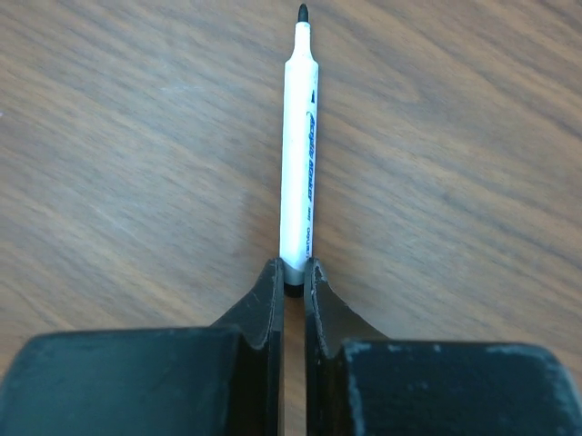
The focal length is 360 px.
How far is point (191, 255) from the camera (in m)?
0.152
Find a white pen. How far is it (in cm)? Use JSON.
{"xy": [302, 70], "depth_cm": 13.4}
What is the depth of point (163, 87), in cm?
14.2
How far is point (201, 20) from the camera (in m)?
0.138
